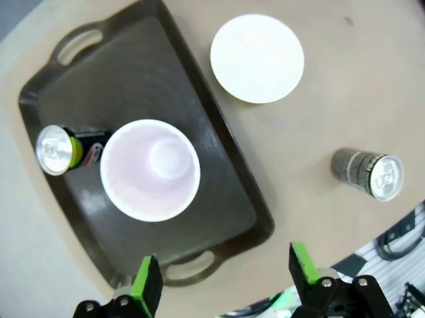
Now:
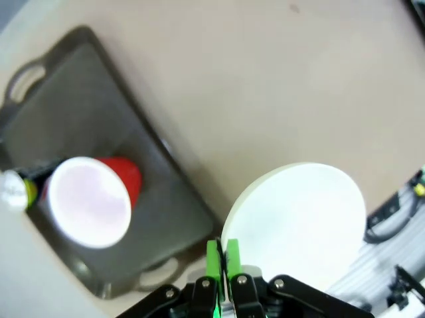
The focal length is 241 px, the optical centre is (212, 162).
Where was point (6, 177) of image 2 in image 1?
[46, 133]
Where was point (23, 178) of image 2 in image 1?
[70, 136]
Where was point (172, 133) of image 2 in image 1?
[232, 119]
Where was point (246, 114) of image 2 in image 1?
[303, 111]
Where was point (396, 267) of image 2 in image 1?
[407, 284]
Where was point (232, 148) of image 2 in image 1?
[287, 141]
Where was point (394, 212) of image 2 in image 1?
[409, 231]
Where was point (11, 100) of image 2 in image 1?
[57, 61]
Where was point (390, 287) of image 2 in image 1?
[397, 306]
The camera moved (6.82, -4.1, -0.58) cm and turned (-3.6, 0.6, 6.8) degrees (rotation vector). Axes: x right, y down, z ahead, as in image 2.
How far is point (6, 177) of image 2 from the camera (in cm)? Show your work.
Same point in image 1: (46, 133)
Lens distortion: too large to triangulate
Depth: about 21.0 cm
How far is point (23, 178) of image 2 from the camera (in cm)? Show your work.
Same point in image 1: (70, 136)
Lens distortion: too large to triangulate
Depth: about 21.6 cm
